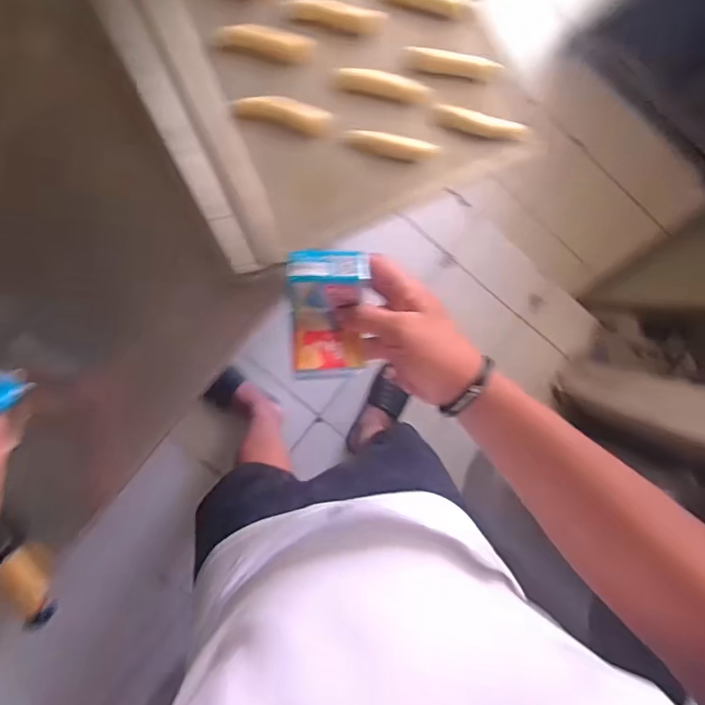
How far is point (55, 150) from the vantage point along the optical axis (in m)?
0.526

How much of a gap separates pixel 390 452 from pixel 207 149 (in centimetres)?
52.2

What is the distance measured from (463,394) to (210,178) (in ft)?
1.062

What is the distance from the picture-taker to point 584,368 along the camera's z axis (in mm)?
1444

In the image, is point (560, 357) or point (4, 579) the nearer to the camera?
point (4, 579)

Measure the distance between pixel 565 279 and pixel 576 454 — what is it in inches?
63.91

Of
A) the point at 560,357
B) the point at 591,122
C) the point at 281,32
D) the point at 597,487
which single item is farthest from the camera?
the point at 591,122

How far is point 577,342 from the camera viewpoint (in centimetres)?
147.0

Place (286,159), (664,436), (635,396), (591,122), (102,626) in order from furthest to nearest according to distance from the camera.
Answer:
(591,122)
(635,396)
(664,436)
(102,626)
(286,159)

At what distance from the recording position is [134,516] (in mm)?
1087

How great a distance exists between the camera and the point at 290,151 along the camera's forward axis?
531 millimetres

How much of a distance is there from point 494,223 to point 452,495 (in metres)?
0.963

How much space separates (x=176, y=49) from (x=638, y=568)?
1.954 feet

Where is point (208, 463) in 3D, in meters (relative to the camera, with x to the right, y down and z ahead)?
(-0.355, 0.255, 1.191)

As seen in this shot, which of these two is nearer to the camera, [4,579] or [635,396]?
[4,579]

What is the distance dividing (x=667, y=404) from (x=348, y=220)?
1.001 m

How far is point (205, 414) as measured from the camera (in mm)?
1187

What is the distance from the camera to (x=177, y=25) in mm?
436

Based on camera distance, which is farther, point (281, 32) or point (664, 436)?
point (664, 436)

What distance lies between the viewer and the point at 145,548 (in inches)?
42.98

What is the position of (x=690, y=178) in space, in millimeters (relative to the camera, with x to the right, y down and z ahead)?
(1132, -604, 1641)

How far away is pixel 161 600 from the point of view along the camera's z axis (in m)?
1.092

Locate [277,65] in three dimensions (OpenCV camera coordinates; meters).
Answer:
(-0.085, -0.326, 0.486)
